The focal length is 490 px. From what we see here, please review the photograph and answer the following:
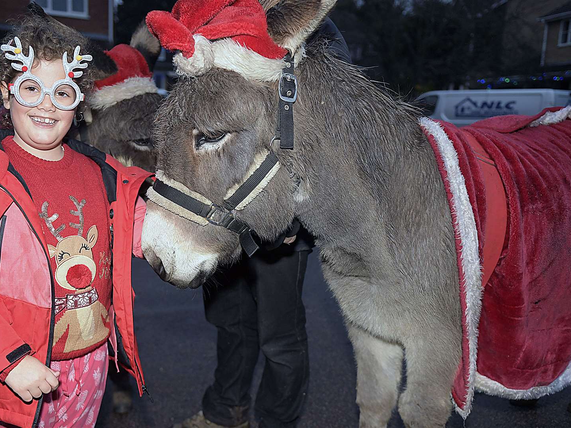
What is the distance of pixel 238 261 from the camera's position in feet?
7.35

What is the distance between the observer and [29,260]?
1783 mm

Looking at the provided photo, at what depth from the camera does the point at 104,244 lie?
2.04 m

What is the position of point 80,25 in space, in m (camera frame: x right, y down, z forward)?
(-9.19, -8.42, 21.93)

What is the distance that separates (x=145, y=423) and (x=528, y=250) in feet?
8.19

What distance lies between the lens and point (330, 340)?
174 inches

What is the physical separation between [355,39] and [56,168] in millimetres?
28529

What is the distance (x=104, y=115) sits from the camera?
10.1 feet

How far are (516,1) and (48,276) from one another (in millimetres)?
35004

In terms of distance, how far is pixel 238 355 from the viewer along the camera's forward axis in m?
2.88

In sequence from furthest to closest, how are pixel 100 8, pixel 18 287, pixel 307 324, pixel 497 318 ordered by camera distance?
pixel 100 8 → pixel 307 324 → pixel 497 318 → pixel 18 287

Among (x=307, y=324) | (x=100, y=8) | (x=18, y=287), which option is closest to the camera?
(x=18, y=287)

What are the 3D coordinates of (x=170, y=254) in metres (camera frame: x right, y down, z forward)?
(-0.44, 0.15, 1.88)

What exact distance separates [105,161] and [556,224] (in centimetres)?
202

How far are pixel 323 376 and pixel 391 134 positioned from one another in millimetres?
2360

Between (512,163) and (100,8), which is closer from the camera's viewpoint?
(512,163)

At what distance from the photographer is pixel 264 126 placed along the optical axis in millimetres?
1852

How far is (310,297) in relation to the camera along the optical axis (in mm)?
5446

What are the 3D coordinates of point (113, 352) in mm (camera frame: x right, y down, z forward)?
(-829, 668, 2366)

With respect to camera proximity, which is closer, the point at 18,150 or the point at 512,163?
the point at 18,150

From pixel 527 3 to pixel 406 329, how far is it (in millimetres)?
35946

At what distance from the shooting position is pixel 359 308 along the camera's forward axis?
2.22 meters
